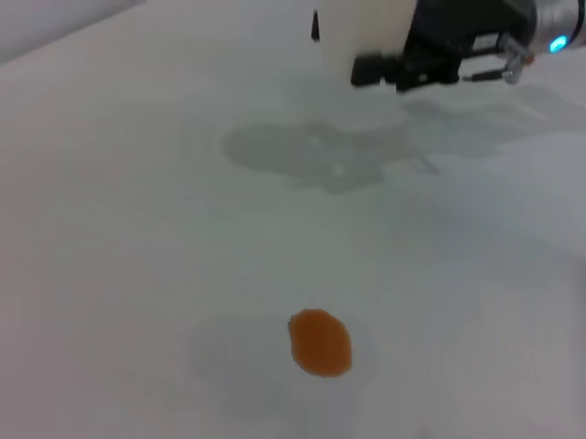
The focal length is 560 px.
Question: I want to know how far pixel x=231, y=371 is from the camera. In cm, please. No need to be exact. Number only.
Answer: 30

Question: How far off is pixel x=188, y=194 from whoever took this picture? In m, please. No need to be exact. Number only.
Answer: 0.41

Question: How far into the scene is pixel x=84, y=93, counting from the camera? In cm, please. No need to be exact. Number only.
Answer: 49

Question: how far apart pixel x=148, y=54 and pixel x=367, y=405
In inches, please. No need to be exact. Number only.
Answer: 17

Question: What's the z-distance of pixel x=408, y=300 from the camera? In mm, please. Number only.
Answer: 357

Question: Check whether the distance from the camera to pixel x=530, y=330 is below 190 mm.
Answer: No.

